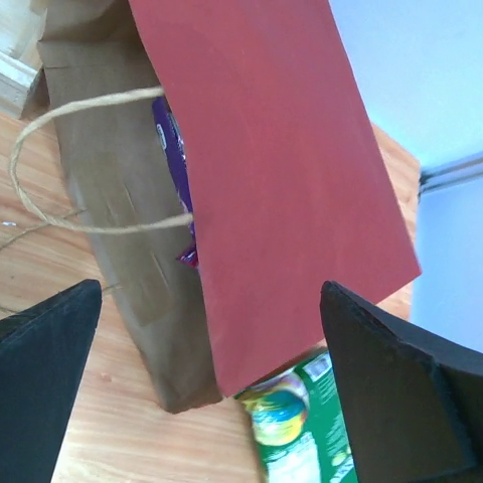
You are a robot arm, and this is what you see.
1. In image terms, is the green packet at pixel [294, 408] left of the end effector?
nope
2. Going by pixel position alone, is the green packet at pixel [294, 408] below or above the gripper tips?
below
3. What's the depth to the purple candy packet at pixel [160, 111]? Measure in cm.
36.4 centimeters
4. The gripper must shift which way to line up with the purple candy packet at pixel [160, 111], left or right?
left
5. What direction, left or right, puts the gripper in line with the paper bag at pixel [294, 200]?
right
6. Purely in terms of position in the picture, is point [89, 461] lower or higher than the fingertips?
lower
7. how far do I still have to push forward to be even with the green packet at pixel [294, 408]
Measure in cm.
3.8 centimeters
